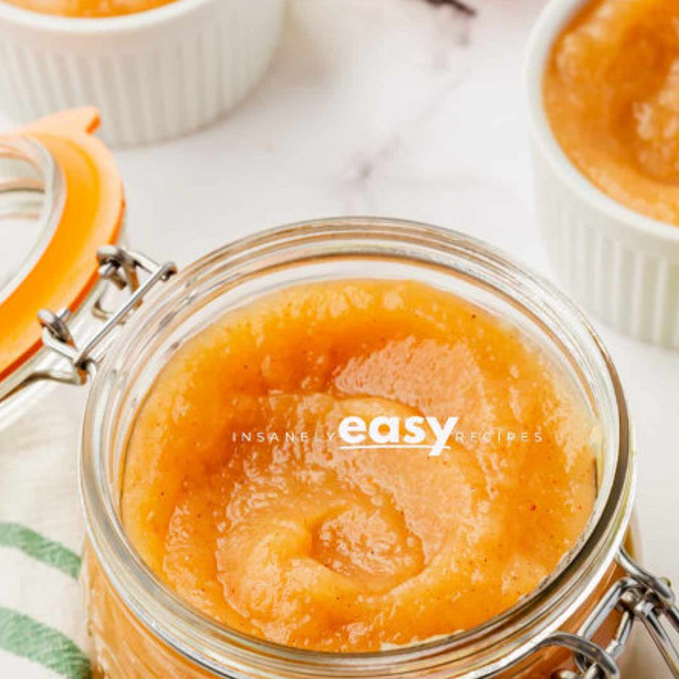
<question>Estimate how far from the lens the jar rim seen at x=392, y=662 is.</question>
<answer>39.6 centimetres.</answer>
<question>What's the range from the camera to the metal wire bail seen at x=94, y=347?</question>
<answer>44.7 centimetres.</answer>
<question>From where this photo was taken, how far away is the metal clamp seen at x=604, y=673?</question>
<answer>41.3 centimetres.</answer>
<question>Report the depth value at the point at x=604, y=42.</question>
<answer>54.0 centimetres.</answer>
